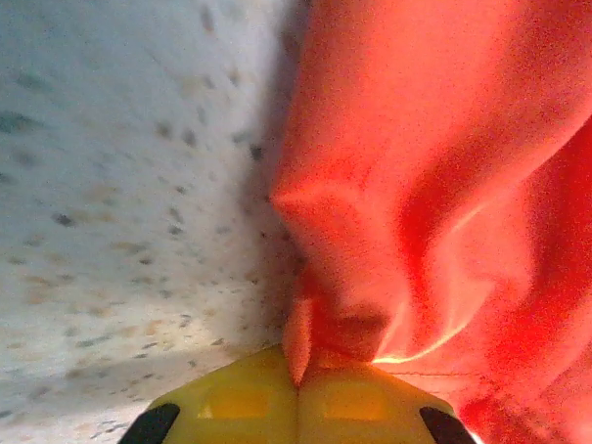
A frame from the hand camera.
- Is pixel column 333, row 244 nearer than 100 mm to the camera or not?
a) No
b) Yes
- b
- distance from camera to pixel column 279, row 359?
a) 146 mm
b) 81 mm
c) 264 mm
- b
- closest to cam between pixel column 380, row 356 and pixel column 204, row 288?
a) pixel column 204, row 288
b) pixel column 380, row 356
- a
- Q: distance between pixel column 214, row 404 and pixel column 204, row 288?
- 21 mm
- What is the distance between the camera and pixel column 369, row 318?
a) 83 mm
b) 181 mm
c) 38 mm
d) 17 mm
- a
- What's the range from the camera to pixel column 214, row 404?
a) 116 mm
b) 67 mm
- b
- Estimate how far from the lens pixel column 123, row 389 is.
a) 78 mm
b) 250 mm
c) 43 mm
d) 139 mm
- a
